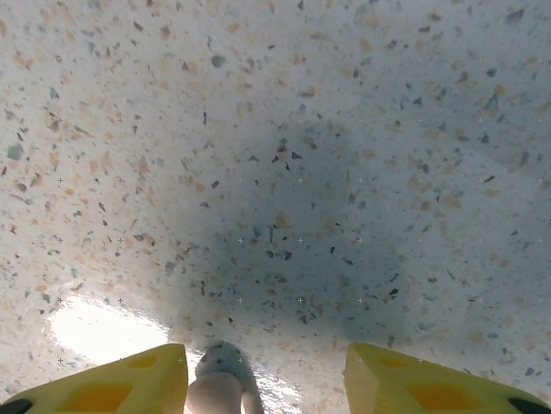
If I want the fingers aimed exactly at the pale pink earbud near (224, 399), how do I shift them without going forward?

0.4 inches left, then 0.5 inches down

